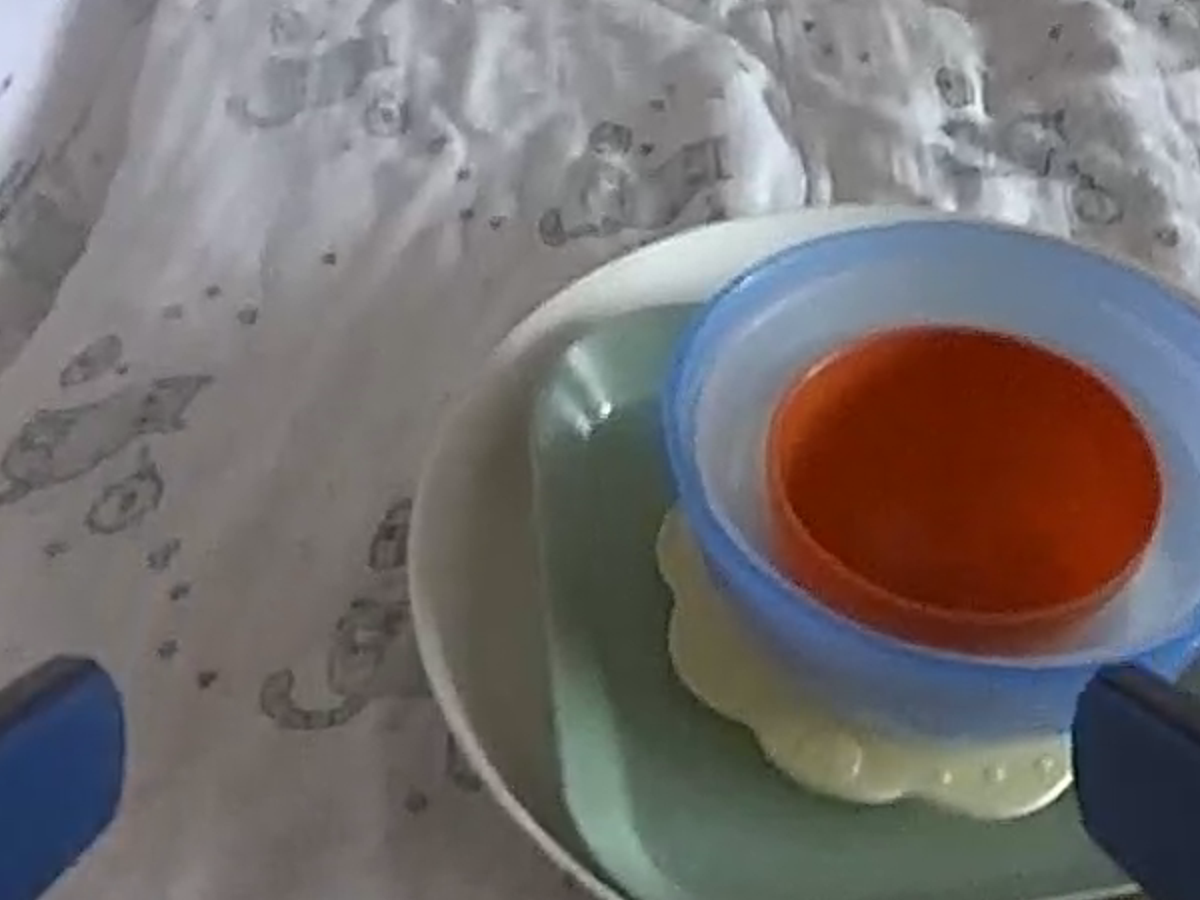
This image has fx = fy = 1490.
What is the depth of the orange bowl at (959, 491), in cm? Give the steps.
Physical size ≈ 6.6 cm
Edges: (772, 423), (1147, 548)
Apparent size = √((1147 − 772)² + (548 − 423)²) = 395 px
Depth = focal length × physical size / apparent size = 1490 × 6.6 / 395 = 24.9 cm
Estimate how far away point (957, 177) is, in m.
0.37
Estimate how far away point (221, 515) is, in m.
0.29
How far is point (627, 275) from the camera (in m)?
0.32
